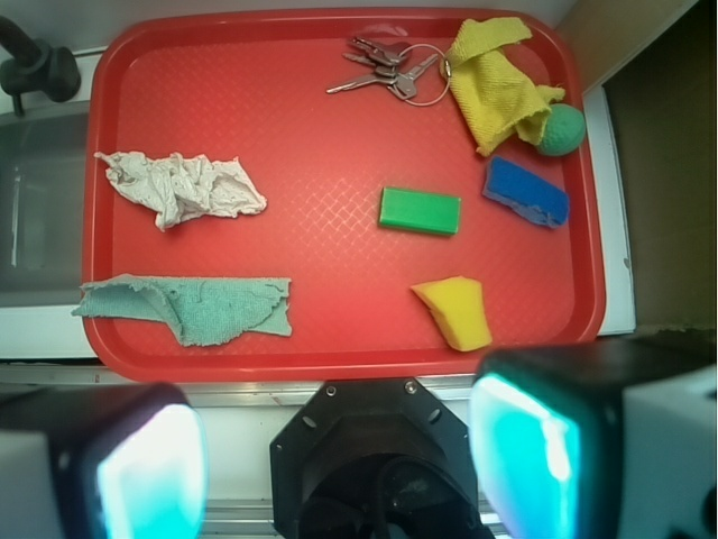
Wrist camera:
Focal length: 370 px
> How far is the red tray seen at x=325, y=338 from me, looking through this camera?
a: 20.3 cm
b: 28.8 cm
b
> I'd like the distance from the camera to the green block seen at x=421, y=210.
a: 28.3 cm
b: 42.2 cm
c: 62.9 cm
a
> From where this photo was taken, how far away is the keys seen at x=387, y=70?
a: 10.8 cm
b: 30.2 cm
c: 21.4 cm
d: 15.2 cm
b
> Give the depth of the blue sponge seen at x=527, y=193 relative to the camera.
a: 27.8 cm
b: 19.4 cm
a
